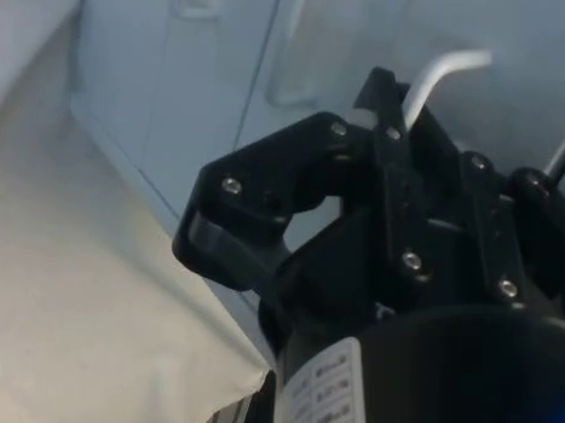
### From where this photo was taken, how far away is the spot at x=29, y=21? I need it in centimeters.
approx. 44.8 centimeters

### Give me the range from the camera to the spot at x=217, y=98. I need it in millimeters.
approx. 379 millimeters

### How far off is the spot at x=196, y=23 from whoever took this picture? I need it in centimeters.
approx. 38.0 centimeters

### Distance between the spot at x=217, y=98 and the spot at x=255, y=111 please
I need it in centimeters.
approx. 3.3 centimeters

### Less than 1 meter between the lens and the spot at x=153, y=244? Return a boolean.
true

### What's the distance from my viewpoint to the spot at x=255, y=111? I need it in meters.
approx. 0.356 meters

